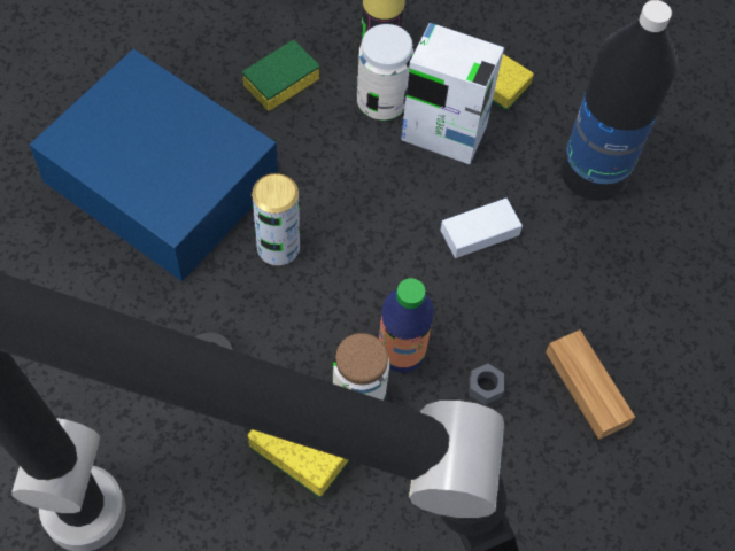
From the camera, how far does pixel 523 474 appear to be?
131.3cm

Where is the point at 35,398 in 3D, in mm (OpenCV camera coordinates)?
(-285, 106, 983)

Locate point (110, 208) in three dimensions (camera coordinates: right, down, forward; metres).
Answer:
(-0.307, -0.080, 1.376)

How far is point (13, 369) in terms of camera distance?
92.8 centimetres

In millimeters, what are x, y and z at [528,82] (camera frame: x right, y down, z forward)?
(215, -258, 1549)

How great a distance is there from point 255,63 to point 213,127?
6.30 inches

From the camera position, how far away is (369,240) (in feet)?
4.751

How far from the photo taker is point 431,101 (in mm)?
1426

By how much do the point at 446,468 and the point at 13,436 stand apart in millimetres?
378

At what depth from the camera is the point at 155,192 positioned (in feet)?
4.492

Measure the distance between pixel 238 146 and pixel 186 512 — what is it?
0.442m

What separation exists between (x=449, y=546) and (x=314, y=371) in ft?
0.842

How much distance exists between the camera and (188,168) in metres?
1.387

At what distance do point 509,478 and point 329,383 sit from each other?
486 millimetres

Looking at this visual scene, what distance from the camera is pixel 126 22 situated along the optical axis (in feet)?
5.238

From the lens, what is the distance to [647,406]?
1.358 metres

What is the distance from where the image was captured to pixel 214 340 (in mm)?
1355

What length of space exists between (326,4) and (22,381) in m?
0.853
